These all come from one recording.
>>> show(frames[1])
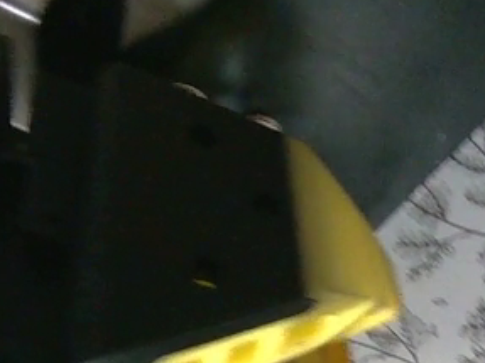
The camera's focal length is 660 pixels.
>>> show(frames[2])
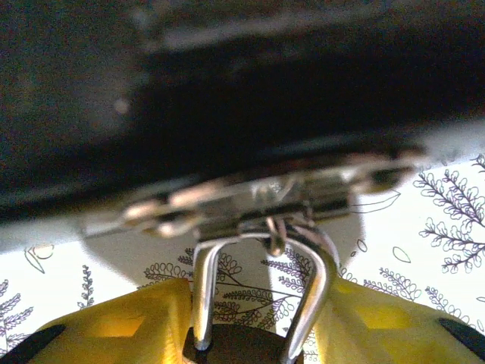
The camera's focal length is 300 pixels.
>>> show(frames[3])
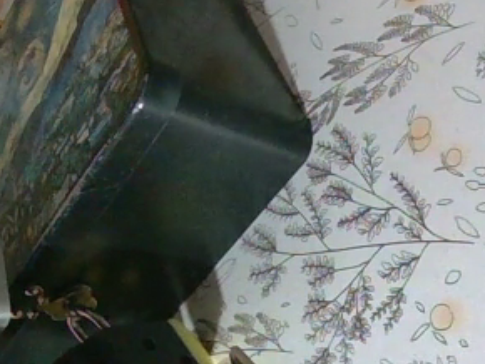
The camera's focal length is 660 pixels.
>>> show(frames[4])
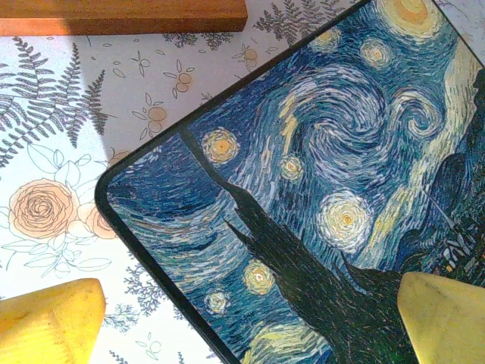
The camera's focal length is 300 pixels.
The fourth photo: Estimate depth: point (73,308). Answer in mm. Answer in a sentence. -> Along the camera's viewing axis, point (73,308) is 80 millimeters out.
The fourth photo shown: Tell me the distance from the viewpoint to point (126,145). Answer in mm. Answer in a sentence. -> Point (126,145) sits 211 millimeters from the camera.
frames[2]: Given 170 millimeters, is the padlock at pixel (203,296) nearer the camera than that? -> yes
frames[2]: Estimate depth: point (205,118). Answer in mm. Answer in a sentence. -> Along the camera's viewing axis, point (205,118) is 75 millimeters out.
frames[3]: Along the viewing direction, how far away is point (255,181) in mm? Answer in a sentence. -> The image puts point (255,181) at a depth of 282 millimeters.
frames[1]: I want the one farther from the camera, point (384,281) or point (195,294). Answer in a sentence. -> Seen from the camera, of point (384,281) and point (195,294) the further one is point (384,281).
